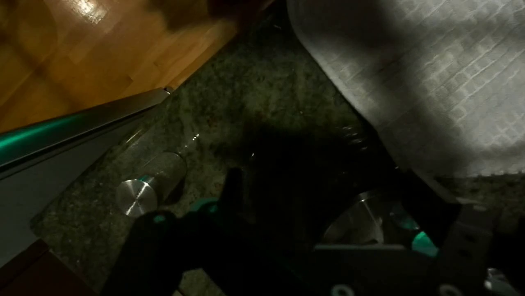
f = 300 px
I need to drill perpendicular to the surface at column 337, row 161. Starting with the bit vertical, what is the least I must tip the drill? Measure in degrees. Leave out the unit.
0

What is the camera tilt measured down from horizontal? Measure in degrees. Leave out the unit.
72

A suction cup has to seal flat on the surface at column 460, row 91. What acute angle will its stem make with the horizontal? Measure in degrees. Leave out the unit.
74

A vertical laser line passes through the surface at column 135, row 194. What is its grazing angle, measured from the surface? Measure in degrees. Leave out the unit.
85

